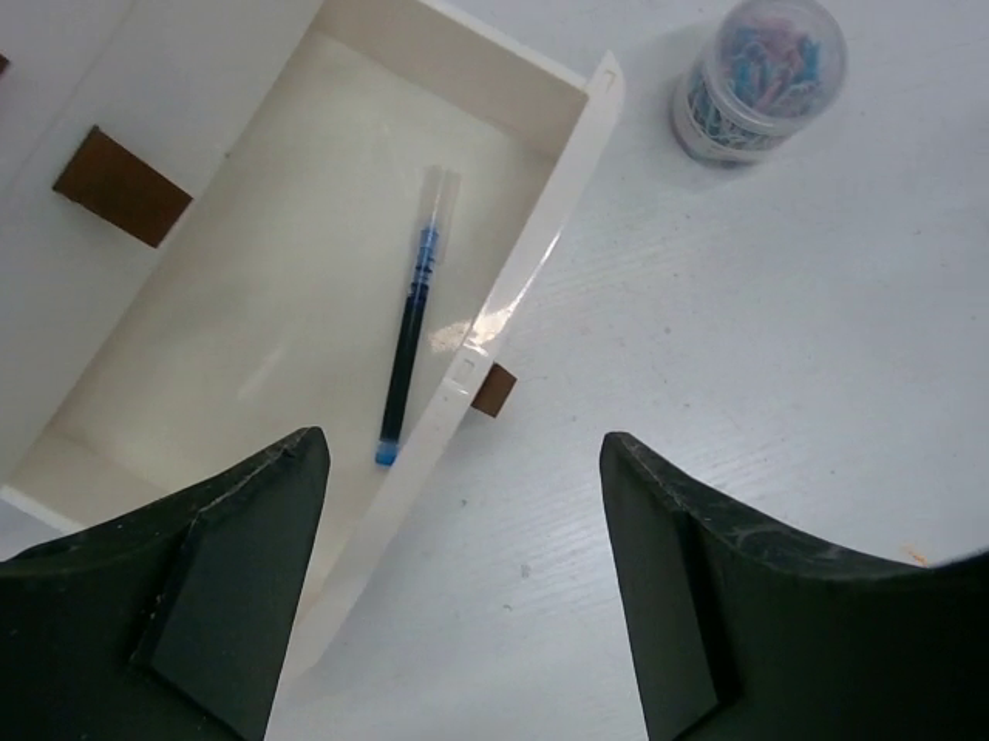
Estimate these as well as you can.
> How long is the brown drawer handle at (104, 178), measured along its longest visible side?
roughly 3.4 centimetres
> Does a 4.7 centimetres opening suffice to grasp the brown drawer handle at (104, 178) across its width?
yep
> Guess how far the blue pen at (441, 186) is from the lens.
roughly 30.0 centimetres
